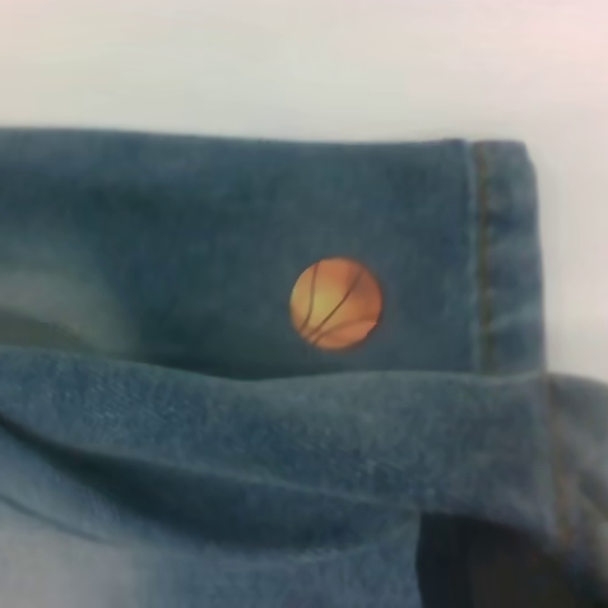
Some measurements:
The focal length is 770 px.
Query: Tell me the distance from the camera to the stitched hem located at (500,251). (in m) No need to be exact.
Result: 0.25
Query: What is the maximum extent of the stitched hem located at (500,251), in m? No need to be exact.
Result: 0.07
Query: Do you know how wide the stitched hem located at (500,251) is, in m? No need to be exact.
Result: 0.02
